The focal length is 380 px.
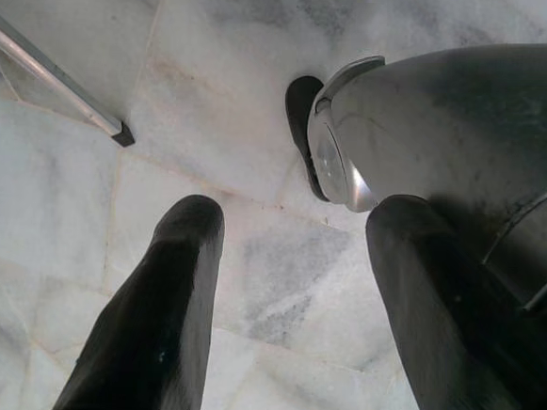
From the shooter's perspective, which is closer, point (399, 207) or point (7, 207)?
point (399, 207)

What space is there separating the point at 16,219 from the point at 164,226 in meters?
0.67

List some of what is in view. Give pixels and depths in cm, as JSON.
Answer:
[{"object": "marble floor", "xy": [201, 67], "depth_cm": 55.1}]

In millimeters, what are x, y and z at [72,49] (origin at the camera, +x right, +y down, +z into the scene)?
(-296, -230, 543)

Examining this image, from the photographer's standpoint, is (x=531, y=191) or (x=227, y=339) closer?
(x=531, y=191)

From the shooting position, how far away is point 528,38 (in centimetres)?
53.2

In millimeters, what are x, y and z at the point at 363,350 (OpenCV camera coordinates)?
(161, 257, 674)

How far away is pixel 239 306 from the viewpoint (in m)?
0.66

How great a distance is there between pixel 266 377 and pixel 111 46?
0.61m

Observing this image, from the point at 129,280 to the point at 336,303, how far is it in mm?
618

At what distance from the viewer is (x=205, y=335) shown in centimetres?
8.1

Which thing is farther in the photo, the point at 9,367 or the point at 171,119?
the point at 9,367

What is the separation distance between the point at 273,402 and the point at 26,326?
47.2 cm

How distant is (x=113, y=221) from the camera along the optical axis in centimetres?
61.8

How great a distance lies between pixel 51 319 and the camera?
0.67 m

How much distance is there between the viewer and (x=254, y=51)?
1.782ft

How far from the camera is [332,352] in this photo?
2.218ft

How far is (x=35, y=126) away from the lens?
0.58 m
